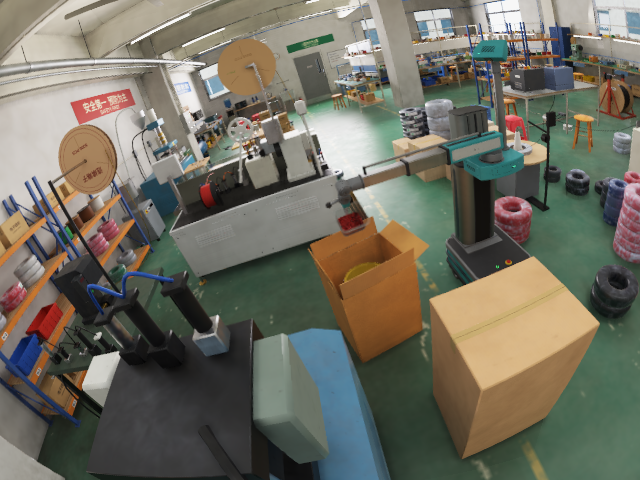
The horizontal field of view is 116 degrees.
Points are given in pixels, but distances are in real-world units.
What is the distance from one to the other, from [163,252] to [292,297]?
103.16 inches

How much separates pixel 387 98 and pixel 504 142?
27.390 ft

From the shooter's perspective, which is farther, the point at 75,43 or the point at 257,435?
the point at 75,43

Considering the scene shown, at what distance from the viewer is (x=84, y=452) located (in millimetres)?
1651

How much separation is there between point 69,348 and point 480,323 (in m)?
2.447

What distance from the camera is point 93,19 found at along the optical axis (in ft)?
10.329

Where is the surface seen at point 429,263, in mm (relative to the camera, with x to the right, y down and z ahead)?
(918, 197, 2533)

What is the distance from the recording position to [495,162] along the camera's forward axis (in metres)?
1.595

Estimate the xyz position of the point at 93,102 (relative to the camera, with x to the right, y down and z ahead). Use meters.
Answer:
(-3.974, -2.413, 4.166)

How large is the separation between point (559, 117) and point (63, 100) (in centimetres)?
858.2

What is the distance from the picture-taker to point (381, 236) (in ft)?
6.642

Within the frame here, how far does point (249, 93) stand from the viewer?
8.167ft

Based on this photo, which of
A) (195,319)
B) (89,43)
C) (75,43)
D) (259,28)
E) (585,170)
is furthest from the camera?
(259,28)

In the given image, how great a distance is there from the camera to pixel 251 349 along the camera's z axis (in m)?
0.579

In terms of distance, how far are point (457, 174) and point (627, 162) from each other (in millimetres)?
3454

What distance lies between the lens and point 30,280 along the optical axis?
2064 millimetres

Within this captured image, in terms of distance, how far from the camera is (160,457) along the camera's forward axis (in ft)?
1.321

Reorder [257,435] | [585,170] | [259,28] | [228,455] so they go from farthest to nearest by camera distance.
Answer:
[259,28] > [585,170] > [257,435] > [228,455]

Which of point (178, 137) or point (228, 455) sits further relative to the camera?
point (178, 137)

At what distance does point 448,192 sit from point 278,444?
340.5cm

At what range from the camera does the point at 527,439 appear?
3.788ft

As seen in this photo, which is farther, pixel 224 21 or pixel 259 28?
pixel 259 28

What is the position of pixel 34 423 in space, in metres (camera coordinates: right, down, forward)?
(-2.722, 1.749, 1.745)
